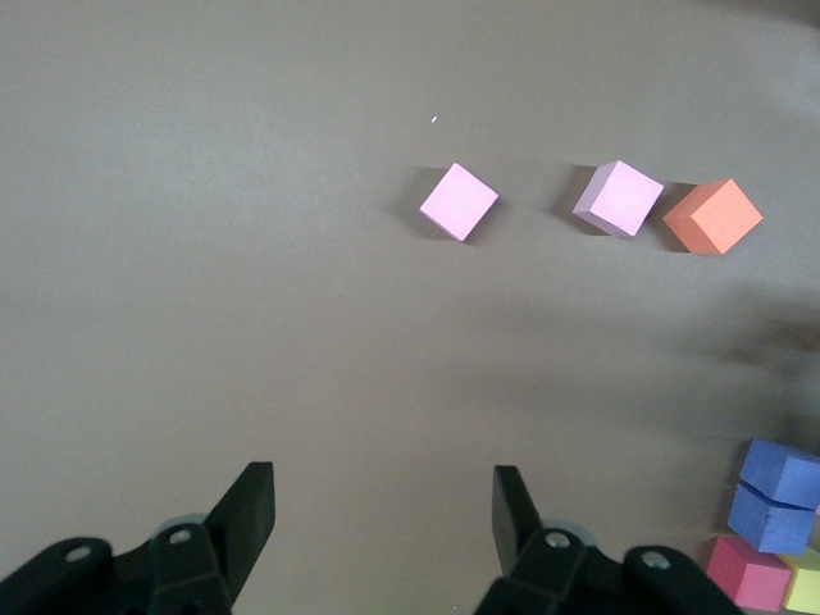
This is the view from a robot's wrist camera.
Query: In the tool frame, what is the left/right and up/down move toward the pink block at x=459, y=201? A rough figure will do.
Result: 59 millimeters right; 150 millimeters up.
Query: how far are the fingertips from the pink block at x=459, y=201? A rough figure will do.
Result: Approx. 423 millimeters.
